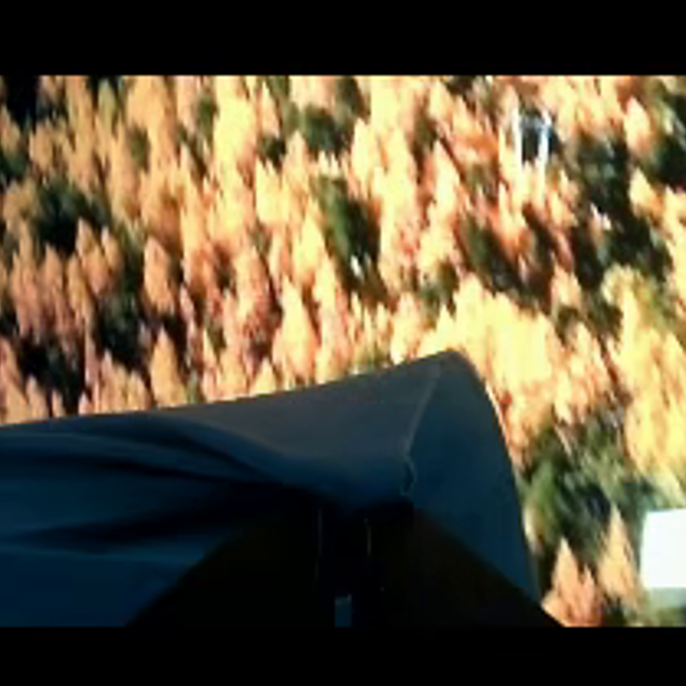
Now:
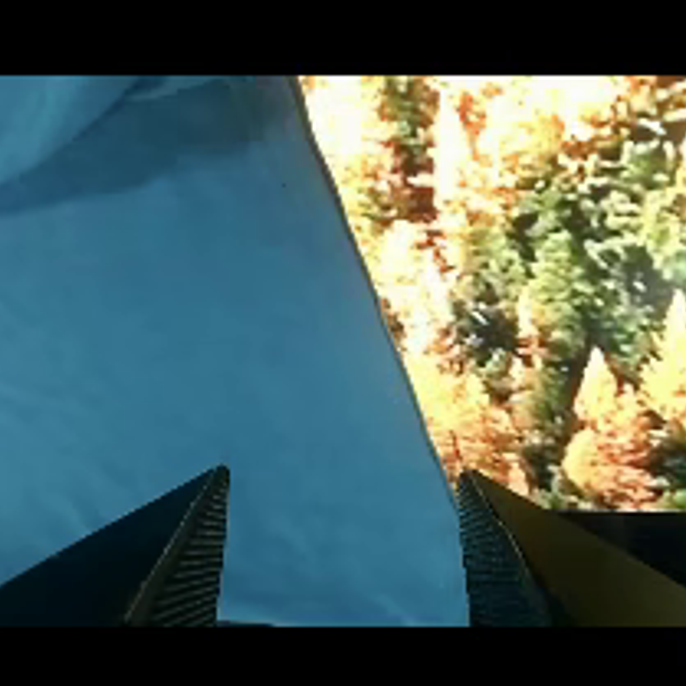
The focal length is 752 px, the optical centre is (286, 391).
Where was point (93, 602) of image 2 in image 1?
on the gripper
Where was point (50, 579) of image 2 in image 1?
on the gripper
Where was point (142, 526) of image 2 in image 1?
on the gripper
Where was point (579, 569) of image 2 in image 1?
on the gripper
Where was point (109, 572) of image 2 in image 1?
on the gripper
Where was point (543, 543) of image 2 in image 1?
on the gripper
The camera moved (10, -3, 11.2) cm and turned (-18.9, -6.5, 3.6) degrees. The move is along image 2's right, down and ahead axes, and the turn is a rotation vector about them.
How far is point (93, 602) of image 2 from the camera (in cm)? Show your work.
Same point in image 1: it moves with the camera, so can't triangulate
Depth ≈ 11.7 cm
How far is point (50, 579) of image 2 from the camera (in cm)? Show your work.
Same point in image 1: it moves with the camera, so can't triangulate
Depth ≈ 11.7 cm
